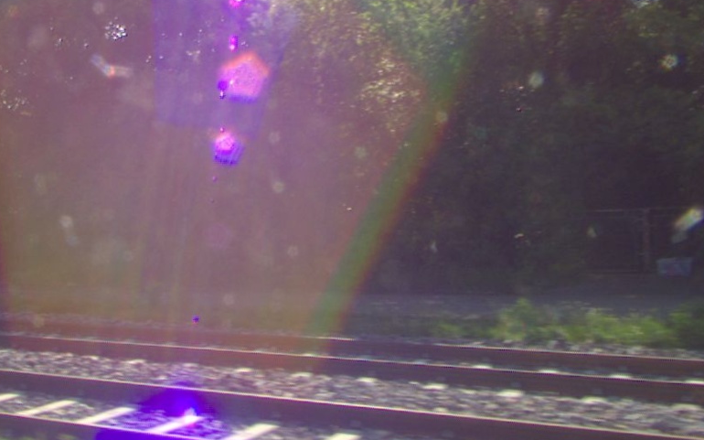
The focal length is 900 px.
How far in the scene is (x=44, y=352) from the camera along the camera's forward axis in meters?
9.63

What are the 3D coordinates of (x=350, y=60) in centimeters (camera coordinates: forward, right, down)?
(1878, -6, -316)

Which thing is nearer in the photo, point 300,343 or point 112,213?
point 300,343

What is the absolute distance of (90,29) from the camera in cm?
2095

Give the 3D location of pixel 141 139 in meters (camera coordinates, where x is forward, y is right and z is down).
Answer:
(20.85, -5.01, -1.85)

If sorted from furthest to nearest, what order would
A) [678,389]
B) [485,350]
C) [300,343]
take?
1. [300,343]
2. [485,350]
3. [678,389]

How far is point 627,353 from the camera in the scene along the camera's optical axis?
976 cm

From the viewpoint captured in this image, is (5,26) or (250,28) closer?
(250,28)

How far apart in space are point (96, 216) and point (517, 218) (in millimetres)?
9517

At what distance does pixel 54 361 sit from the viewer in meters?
8.90

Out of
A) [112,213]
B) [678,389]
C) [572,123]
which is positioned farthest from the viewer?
[112,213]

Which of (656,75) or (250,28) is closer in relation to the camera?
(250,28)

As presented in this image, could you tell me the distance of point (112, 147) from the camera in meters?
21.1

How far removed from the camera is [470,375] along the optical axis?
8120 millimetres

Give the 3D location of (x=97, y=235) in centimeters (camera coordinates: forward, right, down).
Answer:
(2453, -716, 43)

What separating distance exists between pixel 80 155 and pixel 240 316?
10.8 meters

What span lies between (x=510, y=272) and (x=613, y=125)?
10.5 ft

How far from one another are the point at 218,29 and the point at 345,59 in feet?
15.1

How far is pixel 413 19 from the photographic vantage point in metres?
18.2

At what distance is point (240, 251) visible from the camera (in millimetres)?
20799

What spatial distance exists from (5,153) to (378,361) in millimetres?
15446

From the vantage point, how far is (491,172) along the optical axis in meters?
18.1

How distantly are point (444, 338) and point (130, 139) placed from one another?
12564 mm
